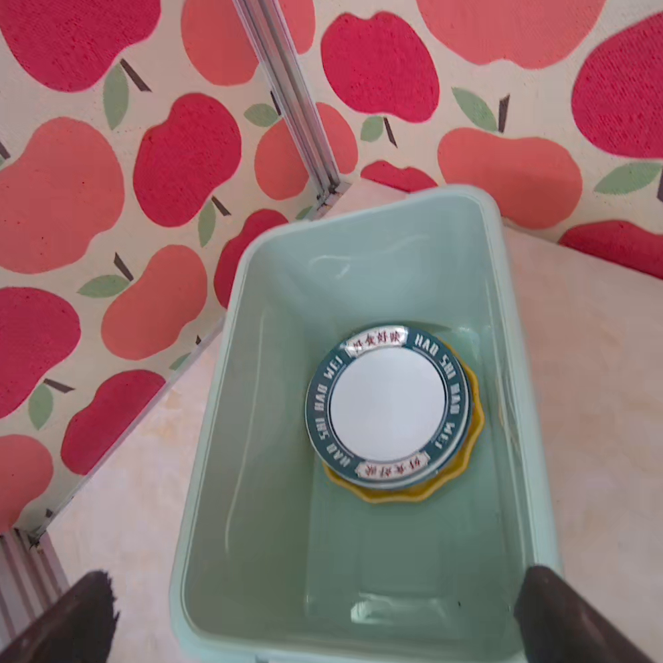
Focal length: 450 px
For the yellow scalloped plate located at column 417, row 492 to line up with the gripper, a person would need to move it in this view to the left.
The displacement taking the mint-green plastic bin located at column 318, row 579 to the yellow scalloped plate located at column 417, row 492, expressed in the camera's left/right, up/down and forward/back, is 99 mm right, 90 mm up and 15 mm back.
